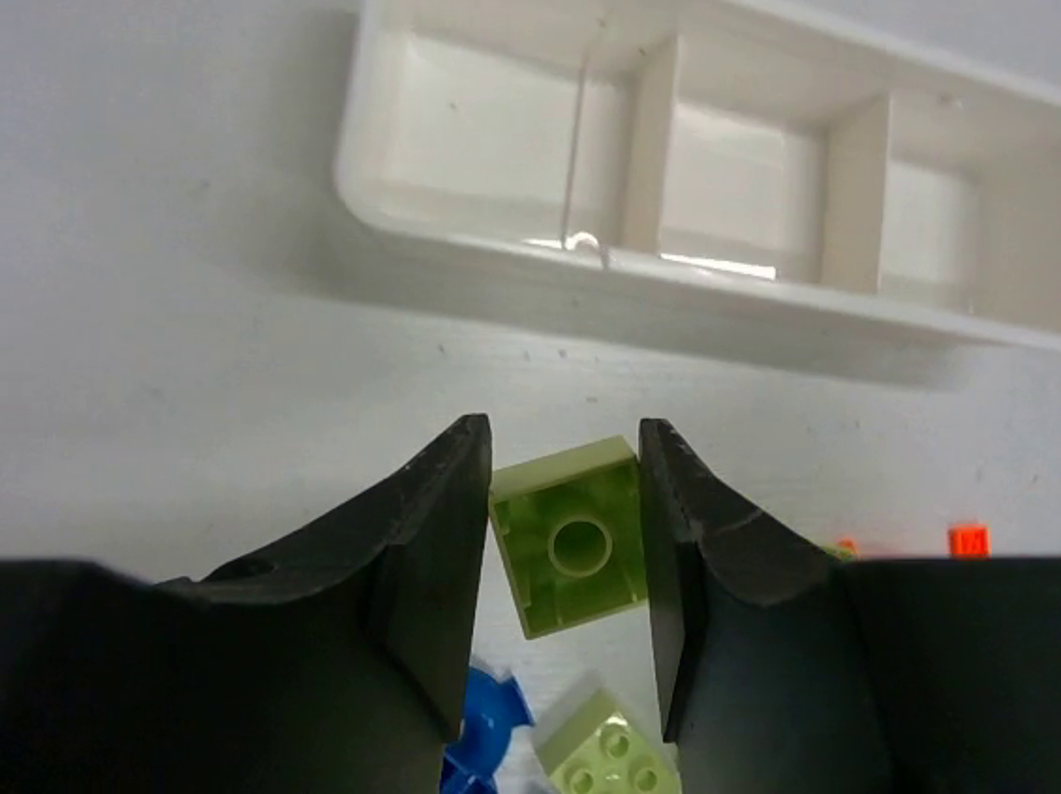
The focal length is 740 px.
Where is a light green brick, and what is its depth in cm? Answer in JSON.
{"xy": [560, 507], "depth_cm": 15.2}
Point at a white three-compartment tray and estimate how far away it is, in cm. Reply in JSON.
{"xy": [569, 104], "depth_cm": 27.4}
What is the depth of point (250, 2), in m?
0.24
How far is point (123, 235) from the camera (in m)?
0.23
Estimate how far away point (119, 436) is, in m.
0.23
